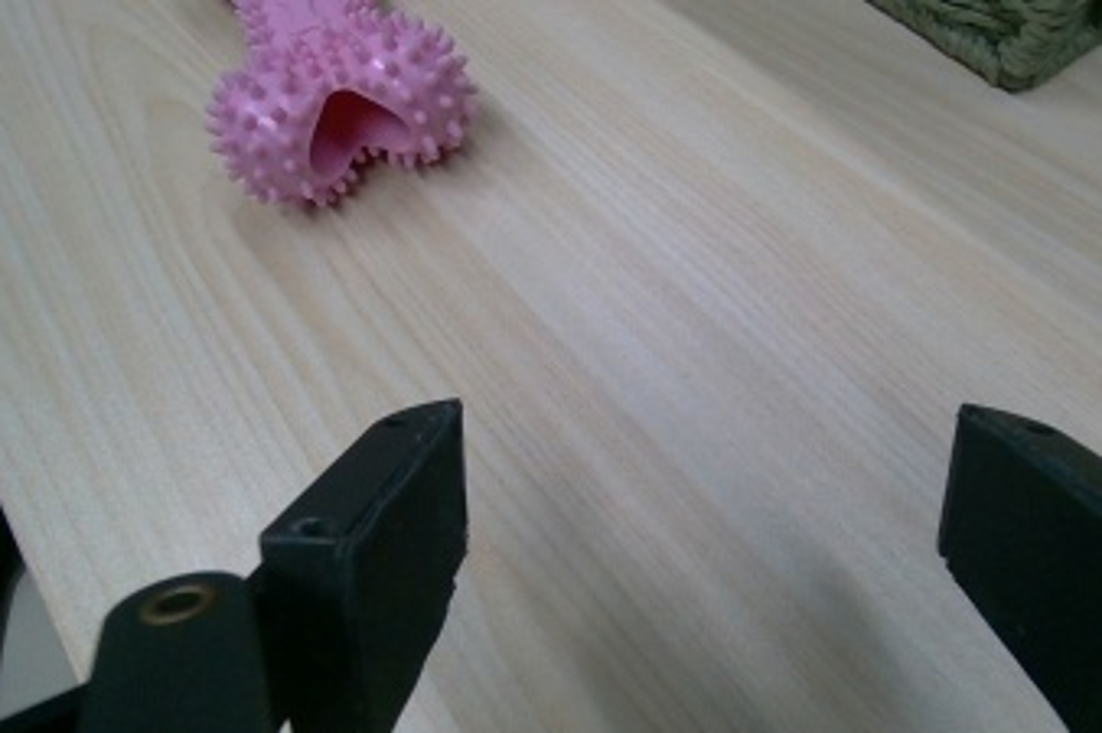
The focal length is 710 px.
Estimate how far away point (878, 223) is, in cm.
16.1
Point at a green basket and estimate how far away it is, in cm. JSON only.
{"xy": [1018, 40], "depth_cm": 16.8}
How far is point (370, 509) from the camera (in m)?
0.068
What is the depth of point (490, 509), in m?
0.134
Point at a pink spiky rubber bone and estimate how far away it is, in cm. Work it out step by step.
Location: (350, 89)
Edge pixels: (213, 102), (474, 102)
Apparent size = 474 - 213 = 261 px
Actual size ≈ 5.5 cm
Depth = focal length * actual size / apparent size = 710 * 5.5 / 261 = 15.0 cm
